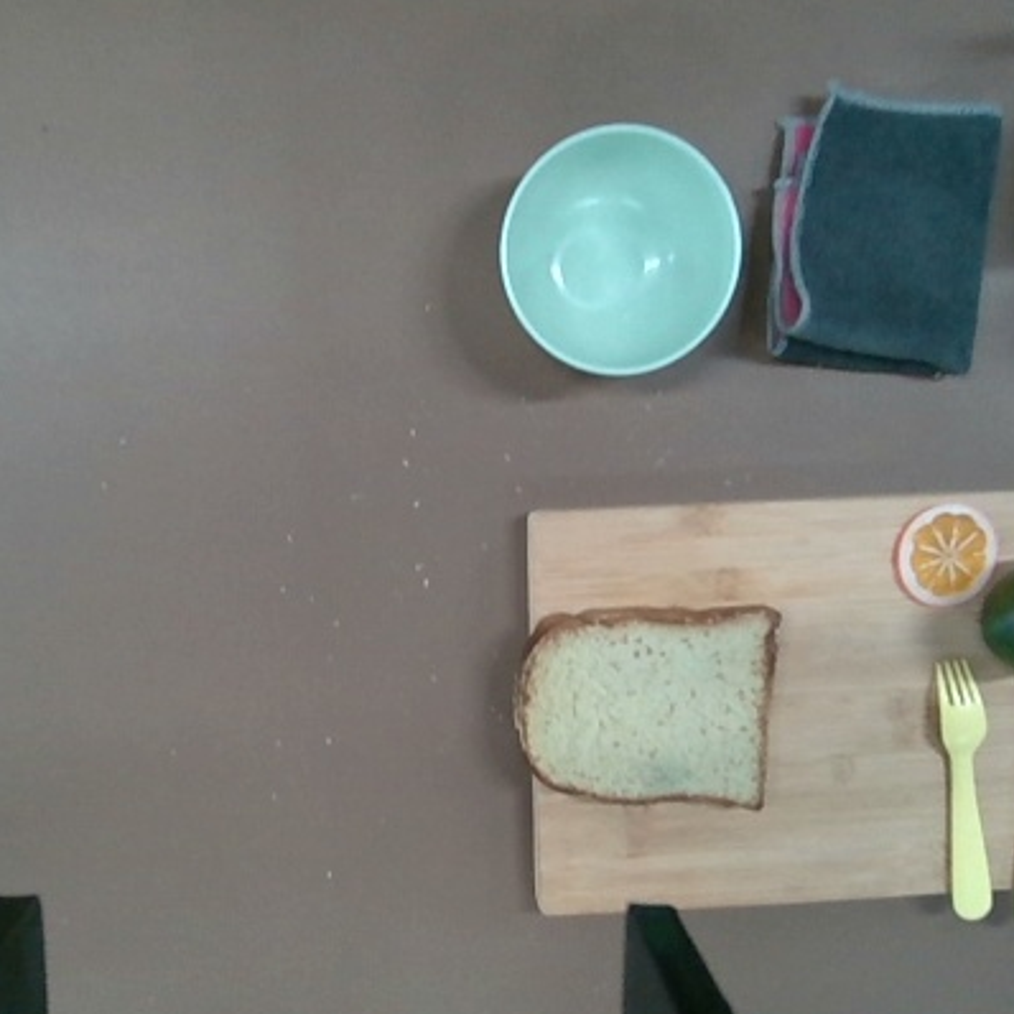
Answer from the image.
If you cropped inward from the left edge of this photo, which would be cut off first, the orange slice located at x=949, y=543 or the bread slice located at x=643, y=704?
the bread slice
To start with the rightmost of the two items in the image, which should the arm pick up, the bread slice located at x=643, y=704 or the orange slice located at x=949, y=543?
the orange slice
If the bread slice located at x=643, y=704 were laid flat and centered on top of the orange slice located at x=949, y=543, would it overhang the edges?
yes
